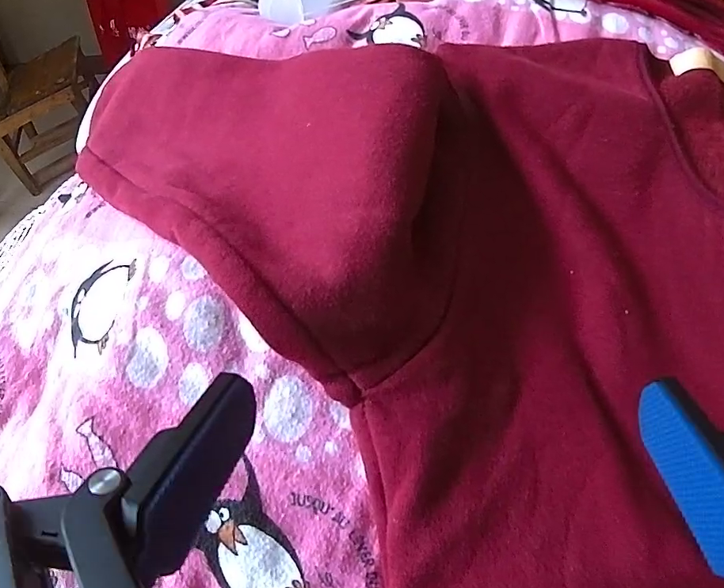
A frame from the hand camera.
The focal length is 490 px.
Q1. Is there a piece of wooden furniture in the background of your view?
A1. Yes, at the upper left.

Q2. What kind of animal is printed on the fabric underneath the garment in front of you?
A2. The fabric is printed with black and white penguins.

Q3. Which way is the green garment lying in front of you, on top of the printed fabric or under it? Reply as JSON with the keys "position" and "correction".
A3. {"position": "on top of the printed fabric", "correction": "the garment is dark red, not green"}

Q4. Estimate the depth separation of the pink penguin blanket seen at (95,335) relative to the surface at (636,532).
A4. 4.7 centimetres

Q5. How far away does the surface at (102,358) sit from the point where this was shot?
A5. 18.0 centimetres

